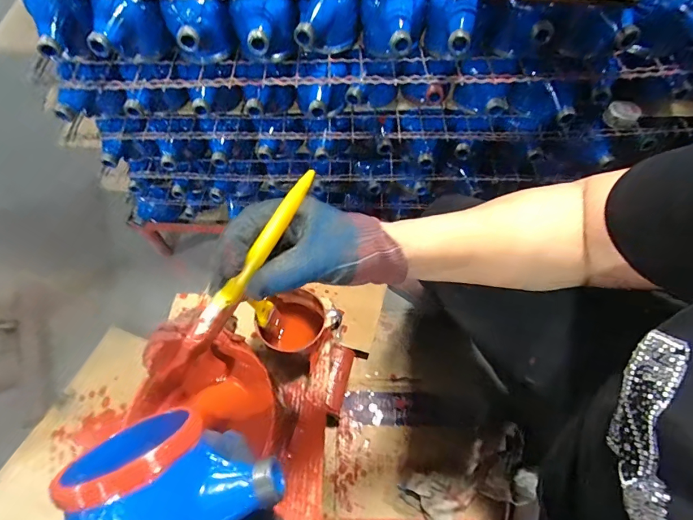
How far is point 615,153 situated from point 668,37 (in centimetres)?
16.6

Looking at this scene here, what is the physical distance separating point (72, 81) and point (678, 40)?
31.68 inches

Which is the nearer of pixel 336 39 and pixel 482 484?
pixel 336 39

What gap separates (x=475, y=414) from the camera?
0.75 m

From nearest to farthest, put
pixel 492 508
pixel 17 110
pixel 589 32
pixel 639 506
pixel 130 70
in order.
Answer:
pixel 639 506, pixel 589 32, pixel 130 70, pixel 492 508, pixel 17 110

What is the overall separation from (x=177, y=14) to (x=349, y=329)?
604mm

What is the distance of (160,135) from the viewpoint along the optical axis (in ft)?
2.05

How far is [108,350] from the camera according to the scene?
833 mm

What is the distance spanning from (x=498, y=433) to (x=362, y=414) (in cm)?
24.7

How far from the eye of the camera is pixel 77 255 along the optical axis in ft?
3.23

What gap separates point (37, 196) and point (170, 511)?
119.7 cm

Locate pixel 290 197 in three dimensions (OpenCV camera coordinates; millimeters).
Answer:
(-40, -44, 282)

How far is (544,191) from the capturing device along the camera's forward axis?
385 millimetres

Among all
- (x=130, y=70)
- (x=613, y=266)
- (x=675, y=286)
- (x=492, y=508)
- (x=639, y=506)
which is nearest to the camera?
(x=639, y=506)

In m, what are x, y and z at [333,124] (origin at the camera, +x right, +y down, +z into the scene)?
(-0.021, -0.226, 0.667)

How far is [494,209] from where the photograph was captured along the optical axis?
38.1cm

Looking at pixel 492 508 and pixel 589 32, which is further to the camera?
pixel 492 508

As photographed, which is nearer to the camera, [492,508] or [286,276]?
[286,276]

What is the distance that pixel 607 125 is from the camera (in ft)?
1.99

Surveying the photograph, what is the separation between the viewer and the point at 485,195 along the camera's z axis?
0.74 meters

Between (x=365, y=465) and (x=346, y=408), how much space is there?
10.2cm

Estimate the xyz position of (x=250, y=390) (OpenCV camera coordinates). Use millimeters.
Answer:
(-126, 170, 523)

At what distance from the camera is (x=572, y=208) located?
371 mm
